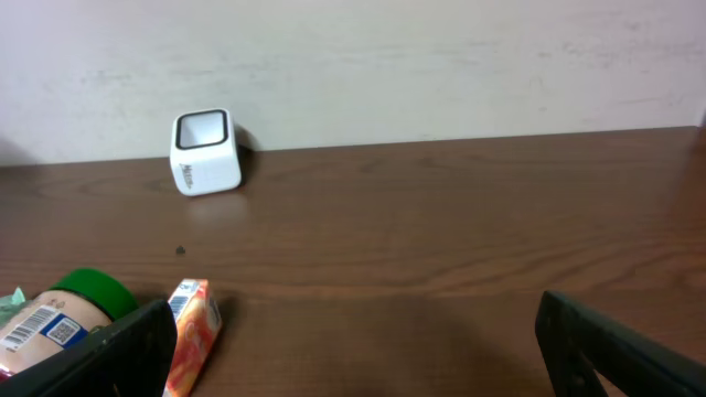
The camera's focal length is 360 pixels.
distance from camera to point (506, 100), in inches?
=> Approx. 21.6 inches.
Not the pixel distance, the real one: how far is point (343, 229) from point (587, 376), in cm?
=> Approx. 32.3 centimetres.
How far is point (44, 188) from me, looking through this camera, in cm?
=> Approx. 55.3 centimetres.
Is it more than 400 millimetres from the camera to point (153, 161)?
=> Yep.
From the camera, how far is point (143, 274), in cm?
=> Approx. 36.4 centimetres.
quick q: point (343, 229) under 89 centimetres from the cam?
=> Yep.
